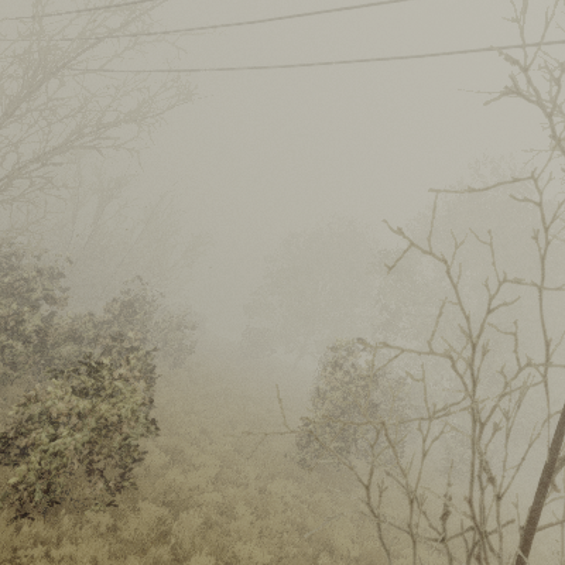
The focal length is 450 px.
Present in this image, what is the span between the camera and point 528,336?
2728 centimetres

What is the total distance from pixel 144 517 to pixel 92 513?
840 mm

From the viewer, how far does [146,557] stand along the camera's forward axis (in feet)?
24.5

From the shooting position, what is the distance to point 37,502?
7306 millimetres

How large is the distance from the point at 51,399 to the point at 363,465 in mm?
11257

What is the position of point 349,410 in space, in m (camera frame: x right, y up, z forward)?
(2.08, -3.73, 13.52)

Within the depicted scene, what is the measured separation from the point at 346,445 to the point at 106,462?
7.01m

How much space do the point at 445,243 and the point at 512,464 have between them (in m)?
16.0

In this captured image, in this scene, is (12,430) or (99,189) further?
(99,189)

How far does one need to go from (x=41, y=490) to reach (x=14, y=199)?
12595 millimetres

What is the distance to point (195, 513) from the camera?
879 cm

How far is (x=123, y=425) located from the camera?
8.42 metres

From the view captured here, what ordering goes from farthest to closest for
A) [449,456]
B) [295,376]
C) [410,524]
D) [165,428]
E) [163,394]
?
1. [295,376]
2. [449,456]
3. [163,394]
4. [165,428]
5. [410,524]

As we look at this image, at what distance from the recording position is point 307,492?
11976 millimetres

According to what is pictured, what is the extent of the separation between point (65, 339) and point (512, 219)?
940 inches

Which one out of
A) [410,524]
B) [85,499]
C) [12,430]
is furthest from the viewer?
[12,430]

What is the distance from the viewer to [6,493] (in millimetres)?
7479

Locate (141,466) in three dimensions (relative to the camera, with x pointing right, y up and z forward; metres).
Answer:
(-2.90, -3.91, 10.63)

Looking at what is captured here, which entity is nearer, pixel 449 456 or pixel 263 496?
pixel 263 496

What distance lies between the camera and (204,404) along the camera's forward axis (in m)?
18.7
